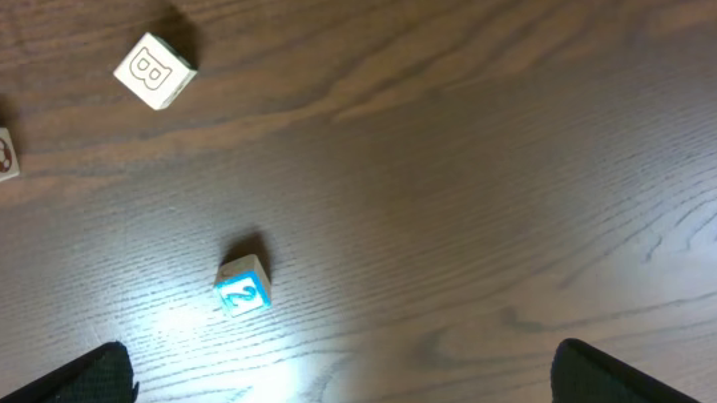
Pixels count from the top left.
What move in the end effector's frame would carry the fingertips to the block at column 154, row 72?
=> 10.1 centimeters left, 4.5 centimeters up, 17.6 centimeters forward.
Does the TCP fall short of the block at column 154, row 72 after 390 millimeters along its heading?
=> No.
